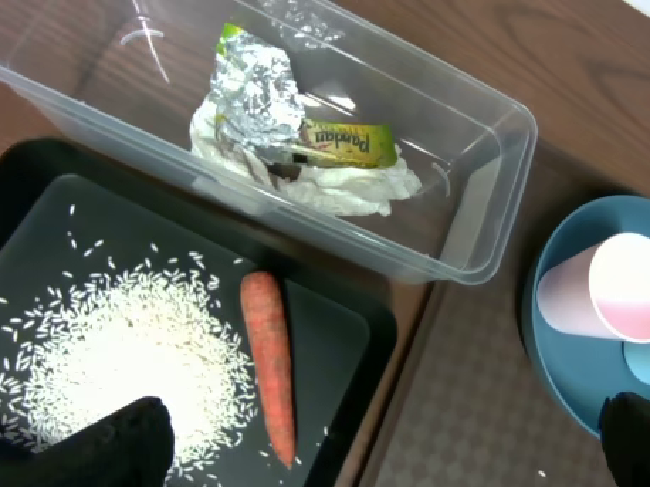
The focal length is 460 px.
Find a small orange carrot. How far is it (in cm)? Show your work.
Location: (261, 298)
Edge pixels: (255, 273), (293, 458)
Apparent size = sqrt((293 - 255)^2 + (458 - 273)^2) = 189 px
Physical size: about 12.6 cm
Distance from the camera = focal length * physical size / apparent size = 460 * 12.6 / 189 = 30.7 cm
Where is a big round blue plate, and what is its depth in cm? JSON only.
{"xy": [581, 362], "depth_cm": 38.8}
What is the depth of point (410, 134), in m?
0.373
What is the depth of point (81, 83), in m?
0.329
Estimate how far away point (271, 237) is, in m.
0.339
